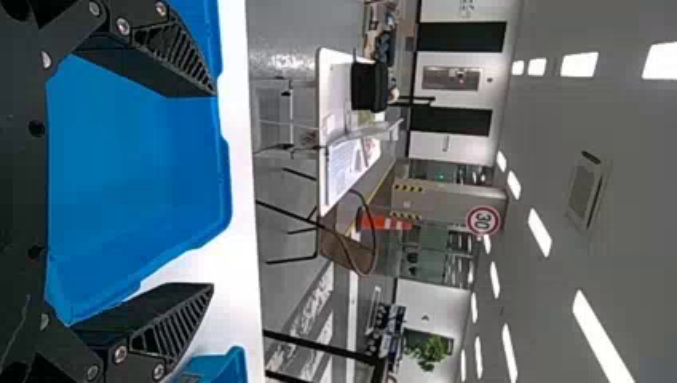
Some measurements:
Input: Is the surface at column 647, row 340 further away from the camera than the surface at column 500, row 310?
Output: no
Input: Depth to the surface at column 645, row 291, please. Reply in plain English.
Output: The surface at column 645, row 291 sits about 2.63m away.
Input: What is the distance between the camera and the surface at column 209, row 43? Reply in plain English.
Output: Around 0.40m.
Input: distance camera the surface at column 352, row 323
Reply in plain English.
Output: Depth: 5.80m.
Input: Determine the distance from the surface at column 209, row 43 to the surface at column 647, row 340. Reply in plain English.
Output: About 3.49m apart.
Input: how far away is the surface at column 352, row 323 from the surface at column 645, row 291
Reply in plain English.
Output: Around 4.09m, point to point.
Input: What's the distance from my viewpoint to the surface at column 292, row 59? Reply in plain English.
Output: Estimated at 2.61m.
